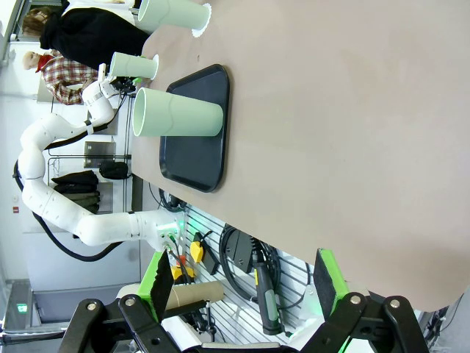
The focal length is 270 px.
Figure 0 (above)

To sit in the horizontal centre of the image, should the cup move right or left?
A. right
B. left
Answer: A
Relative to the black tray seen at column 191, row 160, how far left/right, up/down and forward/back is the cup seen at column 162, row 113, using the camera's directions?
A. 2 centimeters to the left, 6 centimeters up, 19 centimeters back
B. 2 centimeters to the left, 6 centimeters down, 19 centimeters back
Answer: A
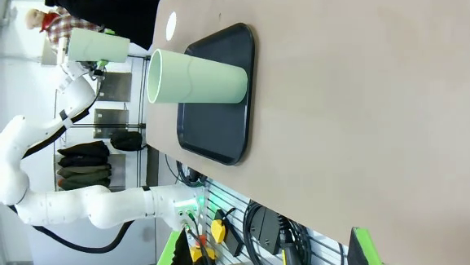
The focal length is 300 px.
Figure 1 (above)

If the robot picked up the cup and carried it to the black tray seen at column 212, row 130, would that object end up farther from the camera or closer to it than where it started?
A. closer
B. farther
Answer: B
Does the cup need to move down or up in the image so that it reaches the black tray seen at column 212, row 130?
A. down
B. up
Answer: A
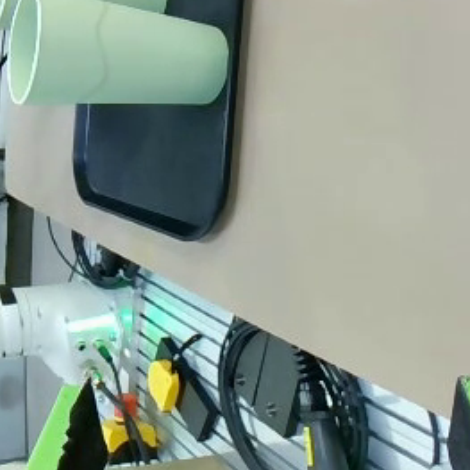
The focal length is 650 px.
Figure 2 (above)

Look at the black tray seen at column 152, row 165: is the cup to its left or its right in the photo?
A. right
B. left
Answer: B
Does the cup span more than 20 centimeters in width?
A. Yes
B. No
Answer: B
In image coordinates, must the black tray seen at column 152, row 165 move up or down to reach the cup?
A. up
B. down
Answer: A
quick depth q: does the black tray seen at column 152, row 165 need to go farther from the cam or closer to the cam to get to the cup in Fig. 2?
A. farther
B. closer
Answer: B
